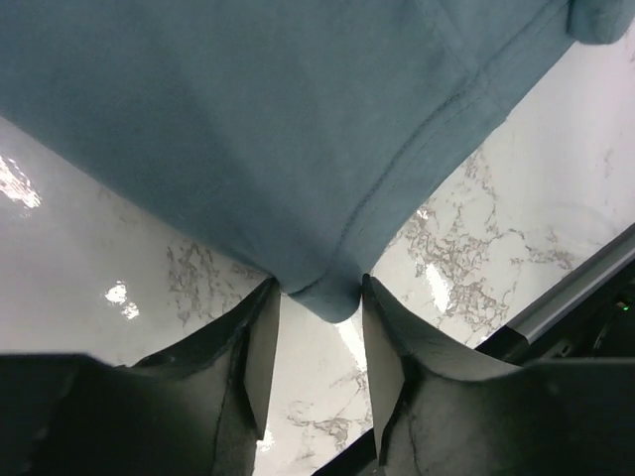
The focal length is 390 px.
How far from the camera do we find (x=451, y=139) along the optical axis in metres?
0.16

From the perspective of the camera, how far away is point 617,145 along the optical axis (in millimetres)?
223

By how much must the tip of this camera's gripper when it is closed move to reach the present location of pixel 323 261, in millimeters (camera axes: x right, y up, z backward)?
(2, 10, -6)

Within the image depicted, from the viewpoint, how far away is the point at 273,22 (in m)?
0.11

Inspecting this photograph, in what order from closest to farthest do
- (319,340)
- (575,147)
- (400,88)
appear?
1. (400,88)
2. (319,340)
3. (575,147)

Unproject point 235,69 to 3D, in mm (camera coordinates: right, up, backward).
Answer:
(-25, 49, -113)

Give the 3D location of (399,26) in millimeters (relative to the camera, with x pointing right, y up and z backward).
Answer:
(26, 73, -132)

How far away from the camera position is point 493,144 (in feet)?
0.58

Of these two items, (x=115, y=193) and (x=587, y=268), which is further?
(x=587, y=268)

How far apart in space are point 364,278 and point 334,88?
0.07m

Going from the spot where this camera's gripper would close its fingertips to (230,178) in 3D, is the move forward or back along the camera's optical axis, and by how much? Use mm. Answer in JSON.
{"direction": "back", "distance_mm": 24}

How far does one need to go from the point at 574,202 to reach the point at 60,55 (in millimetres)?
252

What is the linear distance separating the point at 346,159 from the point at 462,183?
67 mm

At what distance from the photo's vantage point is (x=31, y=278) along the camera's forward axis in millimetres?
114

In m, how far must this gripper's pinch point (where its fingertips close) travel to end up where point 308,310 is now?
0.02

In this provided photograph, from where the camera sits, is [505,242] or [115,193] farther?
[505,242]

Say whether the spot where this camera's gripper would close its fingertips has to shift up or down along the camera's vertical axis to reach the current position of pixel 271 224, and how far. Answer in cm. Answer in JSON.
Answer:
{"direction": "up", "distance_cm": 2.4}

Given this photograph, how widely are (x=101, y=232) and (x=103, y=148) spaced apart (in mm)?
27

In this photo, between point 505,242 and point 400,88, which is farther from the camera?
point 505,242

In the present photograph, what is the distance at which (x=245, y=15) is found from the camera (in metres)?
0.11

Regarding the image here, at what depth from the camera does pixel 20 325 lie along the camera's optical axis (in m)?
0.12

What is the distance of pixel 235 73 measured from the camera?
4.45 inches

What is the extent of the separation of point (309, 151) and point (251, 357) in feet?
0.24

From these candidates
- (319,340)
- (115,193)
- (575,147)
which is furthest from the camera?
(575,147)

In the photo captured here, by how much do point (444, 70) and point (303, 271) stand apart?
94mm

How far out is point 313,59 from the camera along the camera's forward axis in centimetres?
12.2

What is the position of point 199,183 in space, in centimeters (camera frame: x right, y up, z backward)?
(-3.9, 1.7, -12.1)
